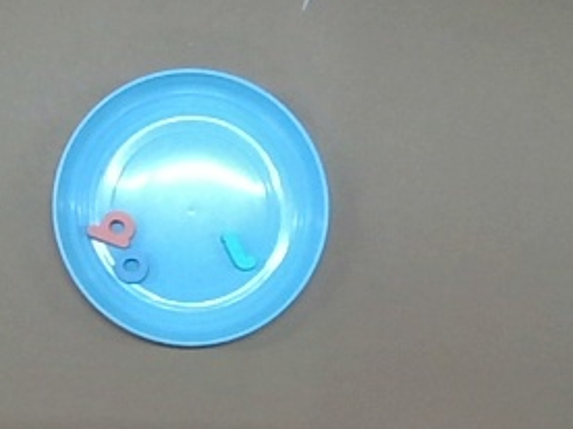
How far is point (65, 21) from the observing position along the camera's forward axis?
1.954 feet

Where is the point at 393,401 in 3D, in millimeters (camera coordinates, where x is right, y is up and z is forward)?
(82, -144, 615)

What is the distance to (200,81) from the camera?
59.5 cm

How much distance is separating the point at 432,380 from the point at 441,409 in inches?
0.94

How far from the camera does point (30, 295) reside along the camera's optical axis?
0.577 metres

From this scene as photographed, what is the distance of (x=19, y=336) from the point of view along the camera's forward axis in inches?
22.56

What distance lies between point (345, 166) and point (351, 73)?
0.070 meters

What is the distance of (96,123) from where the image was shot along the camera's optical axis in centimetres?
57.8

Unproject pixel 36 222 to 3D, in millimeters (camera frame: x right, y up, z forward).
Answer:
(-184, -6, 582)

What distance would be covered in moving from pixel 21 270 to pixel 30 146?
0.299ft

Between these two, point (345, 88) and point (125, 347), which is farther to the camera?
point (345, 88)

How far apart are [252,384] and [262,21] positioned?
0.271 metres

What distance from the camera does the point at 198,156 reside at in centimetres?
60.0

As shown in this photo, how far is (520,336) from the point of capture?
2.086 feet

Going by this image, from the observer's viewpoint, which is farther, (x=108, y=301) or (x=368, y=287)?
(x=368, y=287)

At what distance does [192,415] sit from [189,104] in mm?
230

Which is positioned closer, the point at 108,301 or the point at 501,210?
the point at 108,301

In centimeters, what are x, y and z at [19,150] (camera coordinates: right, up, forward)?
(-19.5, 4.7, 58.4)

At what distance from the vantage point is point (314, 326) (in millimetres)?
609

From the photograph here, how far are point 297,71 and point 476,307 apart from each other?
8.90 inches

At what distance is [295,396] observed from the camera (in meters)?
0.603
